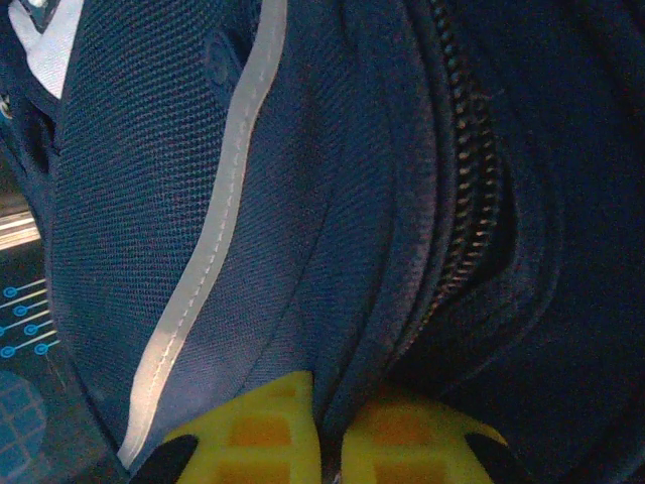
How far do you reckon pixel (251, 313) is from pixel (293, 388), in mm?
About 31 mm
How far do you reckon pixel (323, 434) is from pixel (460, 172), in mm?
About 51 mm
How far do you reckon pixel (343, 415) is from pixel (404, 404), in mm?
About 12 mm
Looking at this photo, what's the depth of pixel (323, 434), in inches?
About 3 in
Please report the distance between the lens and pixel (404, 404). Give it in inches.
About 3 in
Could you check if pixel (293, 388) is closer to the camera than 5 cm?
Nope
